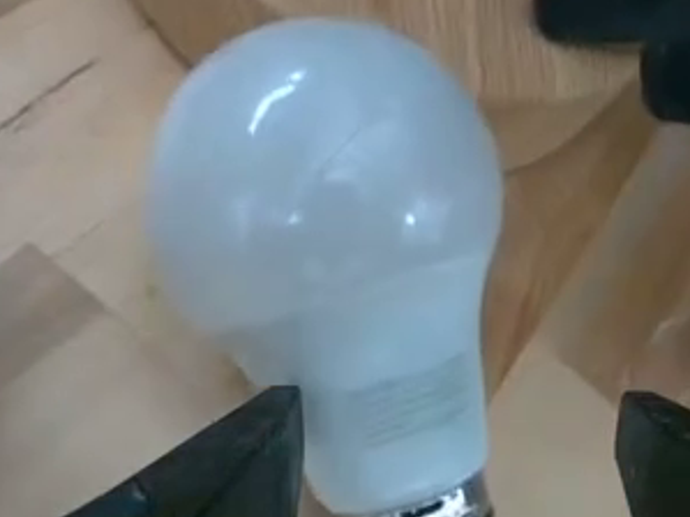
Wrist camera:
The camera sees pixel (206, 3) at a depth of 149 mm.
The straight-line distance between pixel (435, 444) and pixel (626, 250) is 95 mm.
Between pixel (435, 444) and pixel (555, 268), the one that comes first in depth is pixel (435, 444).
The distance from the camera to pixel (642, 231) is 189 mm.
Pixel (626, 250) sits 184 mm from the camera.
The vector from pixel (31, 81) to pixel (206, 3) has a length of 38 mm.
